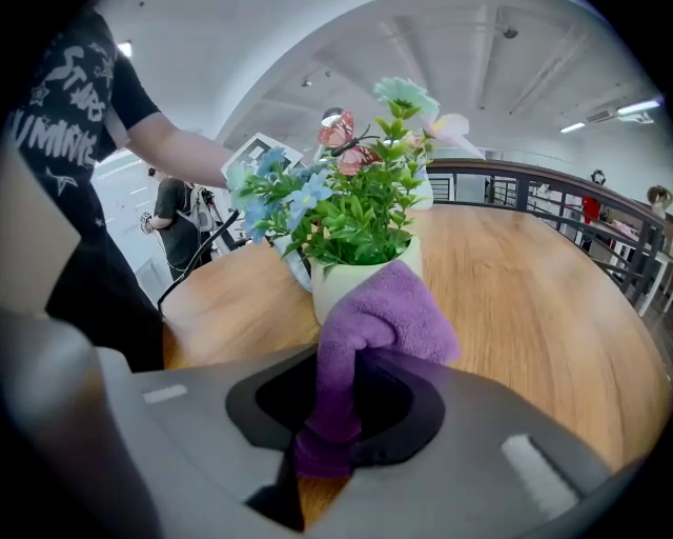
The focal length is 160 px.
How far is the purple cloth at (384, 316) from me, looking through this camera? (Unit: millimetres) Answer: about 93mm
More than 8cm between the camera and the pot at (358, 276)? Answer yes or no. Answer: yes
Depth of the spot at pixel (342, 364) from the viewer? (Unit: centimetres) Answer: about 9cm
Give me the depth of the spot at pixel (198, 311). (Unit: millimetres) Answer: about 216mm
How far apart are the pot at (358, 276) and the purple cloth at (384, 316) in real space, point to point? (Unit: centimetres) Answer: about 4cm
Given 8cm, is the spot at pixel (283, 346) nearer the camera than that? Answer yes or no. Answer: no
